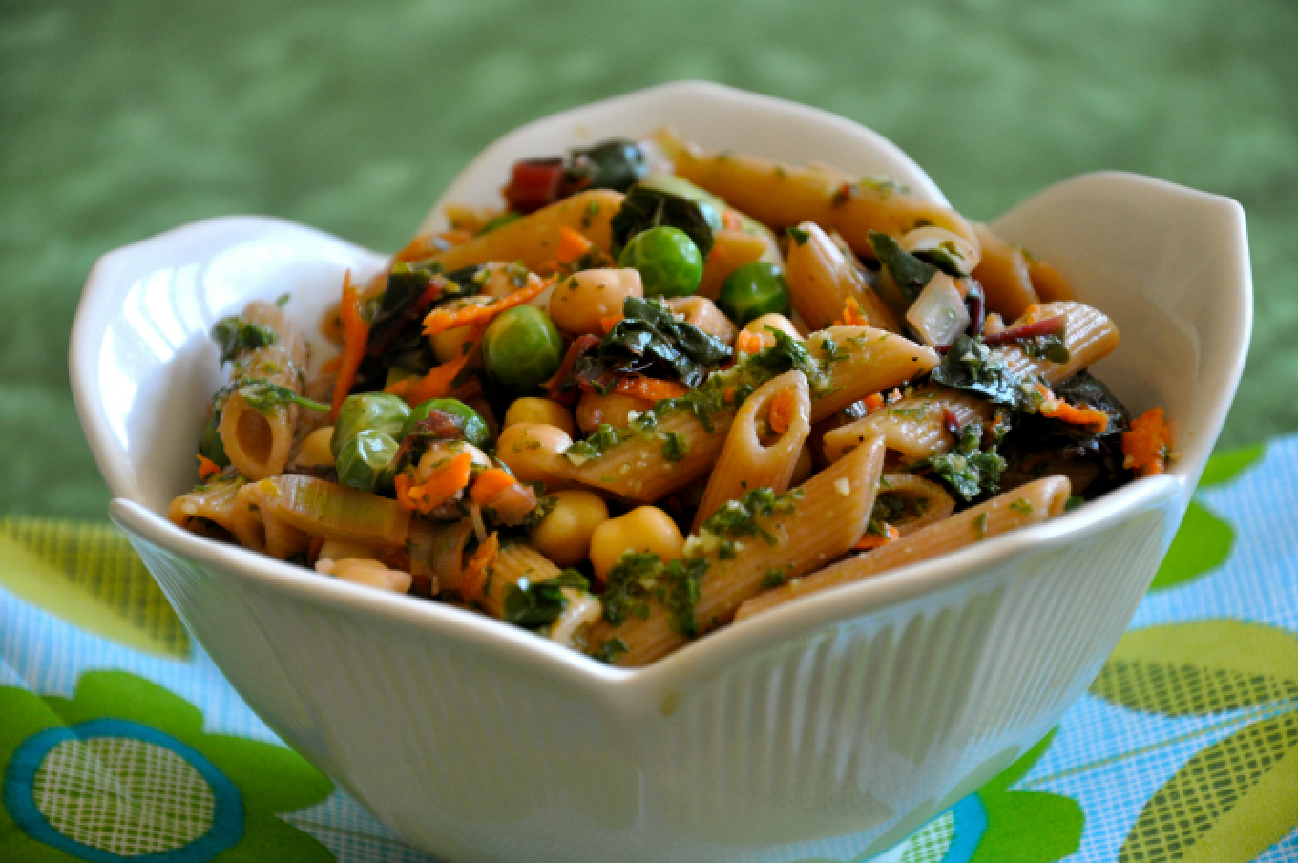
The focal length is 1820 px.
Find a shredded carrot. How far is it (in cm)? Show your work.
Position in the image: (350, 342)
Endpoints: (336, 419), (350, 270)
Apparent span = sqrt((350 - 336)**2 + (419 - 270)**2) = 150 px
Physical span ~ 2.1 cm
Depth = focal length * physical span / apparent span = 1820 * 2.1 / 150 = 25.5 cm
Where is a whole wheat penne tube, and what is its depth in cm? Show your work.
Position in the image: (703, 445)
Endpoints: (565, 480), (932, 350)
Apparent span = sqrt((932 - 565)**2 + (480 - 350)**2) = 389 px
Physical span ~ 4.7 cm
Depth = focal length * physical span / apparent span = 1820 * 4.7 / 389 = 22.0 cm
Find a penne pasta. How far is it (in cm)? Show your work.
Position in the image: (930, 539)
Endpoints: (735, 615), (1067, 489)
Apparent span = sqrt((1067 - 735)**2 + (615 - 489)**2) = 355 px
Physical span ~ 3.9 cm
Depth = focal length * physical span / apparent span = 1820 * 3.9 / 355 = 20.0 cm
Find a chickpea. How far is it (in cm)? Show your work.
Position in the image: (592, 298)
Endpoints: (550, 317), (638, 275)
Apparent span = sqrt((638 - 550)**2 + (317 - 275)**2) = 98 px
Physical span ~ 1.3 cm
Depth = focal length * physical span / apparent span = 1820 * 1.3 / 98 = 24.1 cm
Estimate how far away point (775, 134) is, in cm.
30.4
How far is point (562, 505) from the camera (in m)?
0.214
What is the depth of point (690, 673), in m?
0.179
